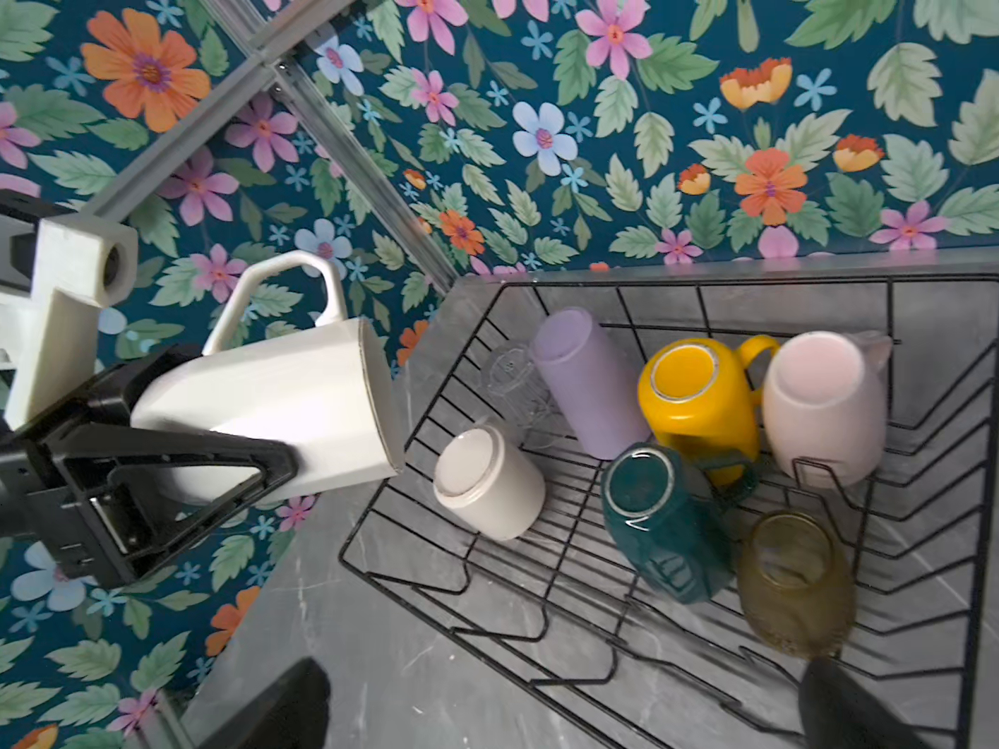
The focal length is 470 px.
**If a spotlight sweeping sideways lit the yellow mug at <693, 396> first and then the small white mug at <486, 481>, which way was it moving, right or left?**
Left.

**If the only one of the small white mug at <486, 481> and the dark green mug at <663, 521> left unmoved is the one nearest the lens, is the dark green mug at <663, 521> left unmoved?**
Yes.

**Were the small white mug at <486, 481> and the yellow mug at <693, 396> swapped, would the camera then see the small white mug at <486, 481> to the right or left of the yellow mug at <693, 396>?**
Right.

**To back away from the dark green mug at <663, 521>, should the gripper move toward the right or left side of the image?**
Left.

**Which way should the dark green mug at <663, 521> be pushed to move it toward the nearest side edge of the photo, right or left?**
Right.

